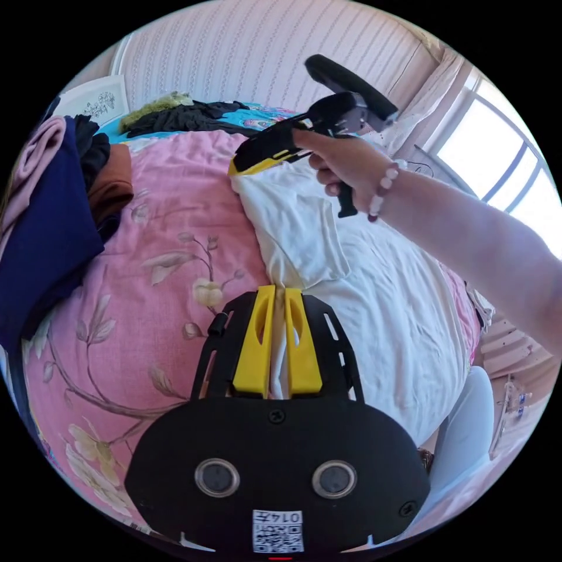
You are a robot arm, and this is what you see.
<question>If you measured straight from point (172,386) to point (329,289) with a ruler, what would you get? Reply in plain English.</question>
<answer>Going straight from point (172,386) to point (329,289) covers 19.1 centimeters.</answer>
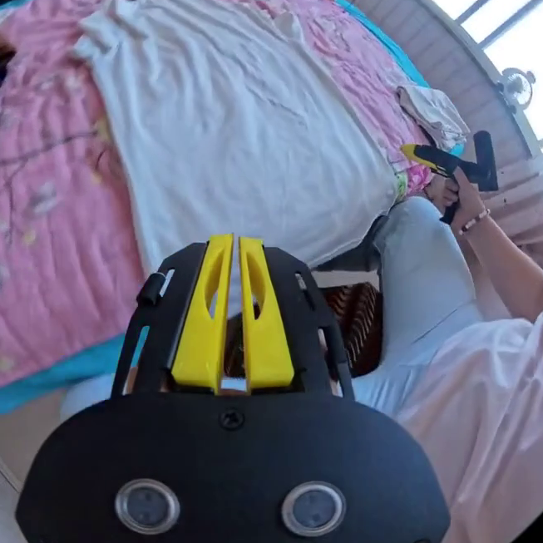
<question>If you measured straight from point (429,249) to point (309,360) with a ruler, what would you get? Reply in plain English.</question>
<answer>Going straight from point (429,249) to point (309,360) covers 49.2 centimeters.</answer>
